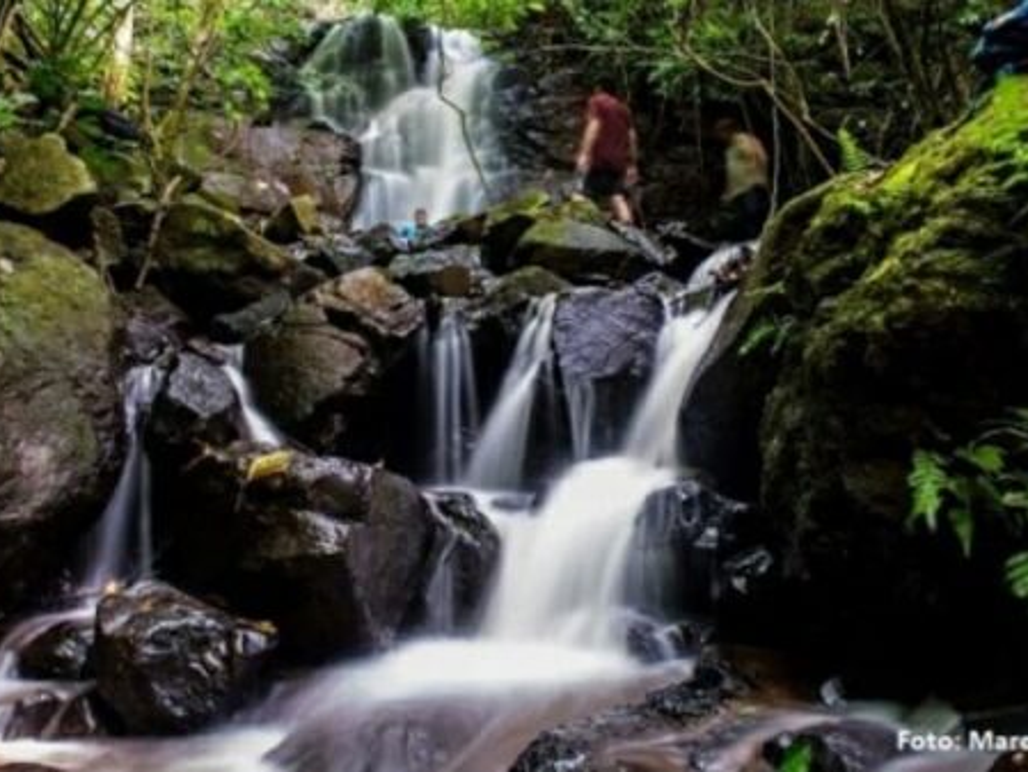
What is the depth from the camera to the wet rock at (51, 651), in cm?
489.5
